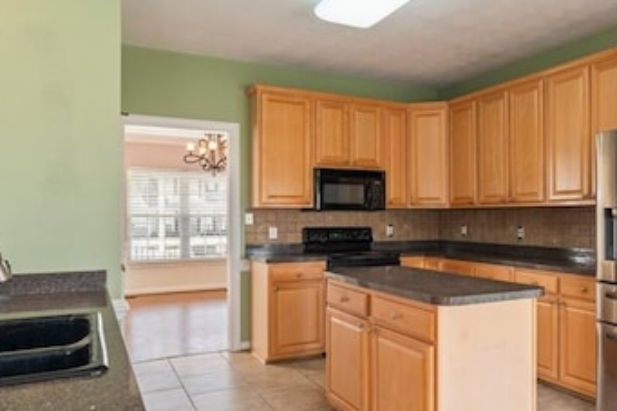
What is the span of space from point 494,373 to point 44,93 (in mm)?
2547

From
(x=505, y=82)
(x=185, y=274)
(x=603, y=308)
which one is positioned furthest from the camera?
(x=185, y=274)

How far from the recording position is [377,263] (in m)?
4.84

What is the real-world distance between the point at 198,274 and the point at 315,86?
4.92 m

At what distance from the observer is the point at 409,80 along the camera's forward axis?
5.53m

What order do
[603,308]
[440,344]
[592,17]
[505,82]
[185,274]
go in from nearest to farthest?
[440,344], [603,308], [592,17], [505,82], [185,274]

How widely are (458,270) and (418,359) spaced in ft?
7.61

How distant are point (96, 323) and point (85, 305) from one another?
42cm

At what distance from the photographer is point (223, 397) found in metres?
3.72

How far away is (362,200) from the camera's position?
5108mm

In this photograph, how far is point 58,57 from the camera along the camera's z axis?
268cm

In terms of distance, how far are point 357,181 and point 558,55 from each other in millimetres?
2167

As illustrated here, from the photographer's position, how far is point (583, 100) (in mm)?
3584

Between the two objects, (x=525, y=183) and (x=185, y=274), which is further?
(x=185, y=274)

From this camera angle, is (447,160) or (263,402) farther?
(447,160)

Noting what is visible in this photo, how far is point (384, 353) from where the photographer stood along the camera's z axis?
2.68 m

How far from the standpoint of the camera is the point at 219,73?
4933 millimetres

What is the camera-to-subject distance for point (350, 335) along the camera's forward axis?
9.93 feet

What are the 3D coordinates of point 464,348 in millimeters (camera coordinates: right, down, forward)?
(733, 666, 2328)

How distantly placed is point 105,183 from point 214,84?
2.36 metres

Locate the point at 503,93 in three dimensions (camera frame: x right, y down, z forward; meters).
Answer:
(1.75, -1.00, 4.39)

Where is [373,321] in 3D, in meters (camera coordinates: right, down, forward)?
(0.37, 0.63, 2.79)

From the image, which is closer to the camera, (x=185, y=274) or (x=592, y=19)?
(x=592, y=19)
